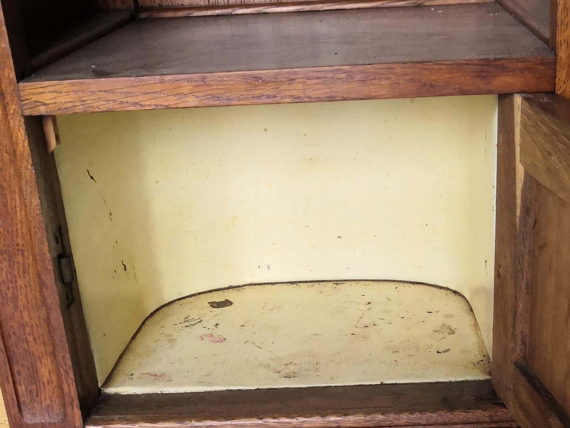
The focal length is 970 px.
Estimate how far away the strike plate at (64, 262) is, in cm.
58.4
